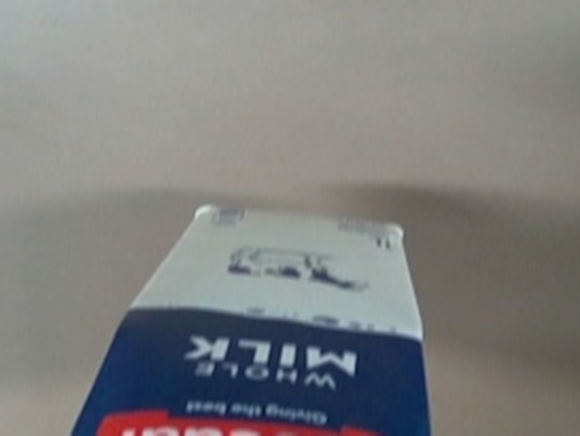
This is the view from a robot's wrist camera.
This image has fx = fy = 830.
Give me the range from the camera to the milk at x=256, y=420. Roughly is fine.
About 144 mm.
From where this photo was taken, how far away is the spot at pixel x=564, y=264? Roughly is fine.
Depth: 396 mm.
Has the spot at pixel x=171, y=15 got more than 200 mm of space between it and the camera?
Yes.
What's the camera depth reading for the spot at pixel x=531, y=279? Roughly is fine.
Maybe 400 mm.
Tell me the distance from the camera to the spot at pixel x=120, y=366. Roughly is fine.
It's about 163 mm away.
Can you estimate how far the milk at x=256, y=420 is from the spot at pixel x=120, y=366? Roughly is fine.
About 35 mm apart.
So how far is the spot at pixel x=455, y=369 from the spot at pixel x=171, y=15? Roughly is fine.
About 220 mm.
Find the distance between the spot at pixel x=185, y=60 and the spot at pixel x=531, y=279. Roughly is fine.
I'd say 195 mm.
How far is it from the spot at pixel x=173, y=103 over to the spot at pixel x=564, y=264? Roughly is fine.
~202 mm
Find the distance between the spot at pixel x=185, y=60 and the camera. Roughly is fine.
Looks like 390 mm.
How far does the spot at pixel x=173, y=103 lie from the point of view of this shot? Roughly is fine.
The camera is 396 mm from the spot at pixel x=173, y=103.
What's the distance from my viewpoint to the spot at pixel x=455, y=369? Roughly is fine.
Roughly 415 mm.
